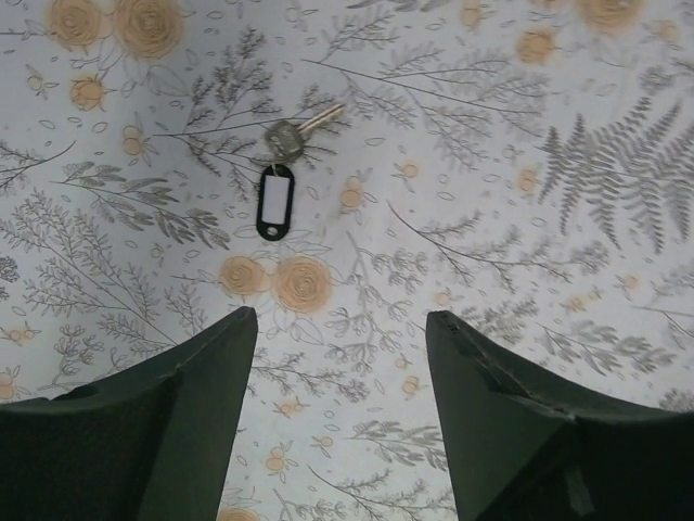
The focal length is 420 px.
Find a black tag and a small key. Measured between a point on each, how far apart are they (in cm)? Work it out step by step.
Black tag: at (275, 198), depth ≈ 26.6 cm
Small key: at (285, 138), depth ≈ 26.0 cm
Difference across the image ≈ 3.7 cm
Depth difference = 26.6 - 26.0 = 0.6 cm
Straight-line distance = √(difference across the image² + depth difference²) = √(3.7² + 0.6²) = 3.7 cm
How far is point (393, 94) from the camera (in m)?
0.258
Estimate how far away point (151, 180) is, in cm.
26.1
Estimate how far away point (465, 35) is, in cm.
25.3
